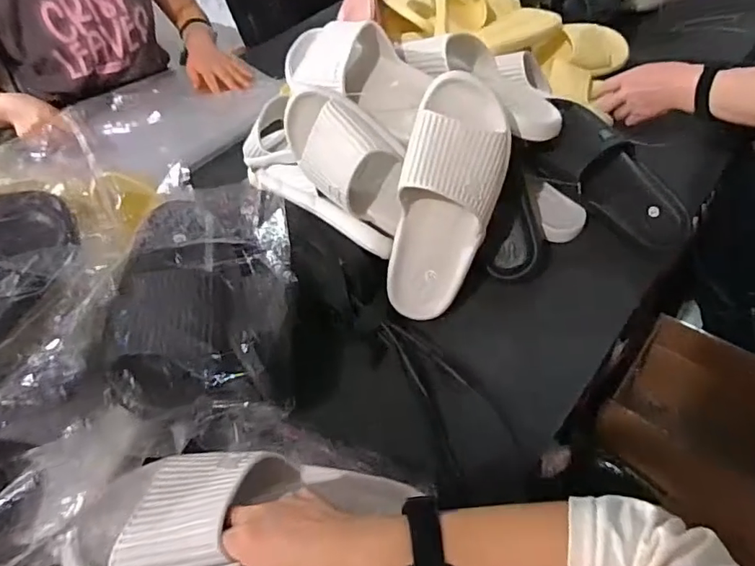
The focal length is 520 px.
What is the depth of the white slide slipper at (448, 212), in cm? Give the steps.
Edges: (479, 81), (410, 320)
True size across the view ≈ 27.5 cm
Size in the image = √((479 − 410)² + (320 − 81)²) = 249 px
Depth = focal length × true size ÷ size in the image = 520 × 27.5 ÷ 249 = 57.4 cm
